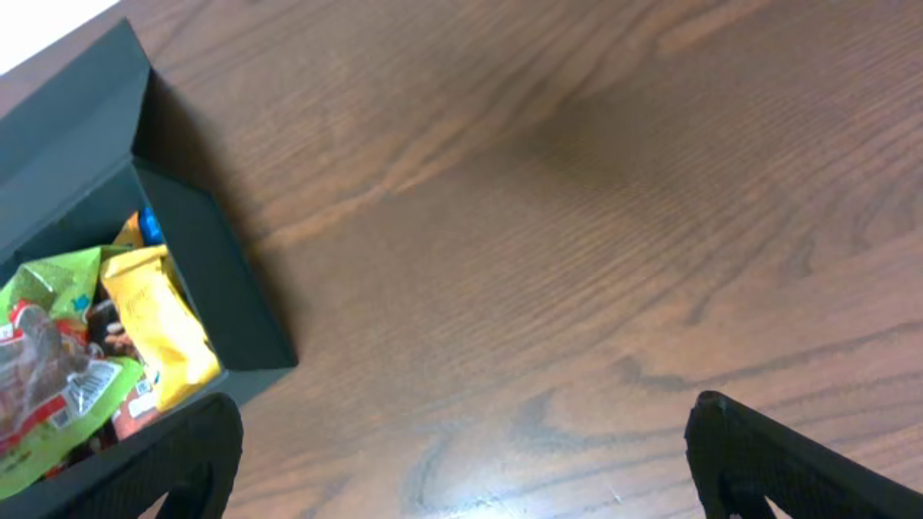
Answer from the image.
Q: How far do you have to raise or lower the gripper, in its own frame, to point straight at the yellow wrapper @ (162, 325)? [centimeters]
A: Down 9.8 cm.
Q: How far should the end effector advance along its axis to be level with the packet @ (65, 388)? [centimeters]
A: Around 16.7 cm.
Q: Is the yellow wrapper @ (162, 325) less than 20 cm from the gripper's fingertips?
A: No.
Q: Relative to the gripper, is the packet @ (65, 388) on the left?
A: Yes.
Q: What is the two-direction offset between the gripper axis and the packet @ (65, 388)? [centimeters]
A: Left 25.8 cm, then down 13.4 cm.
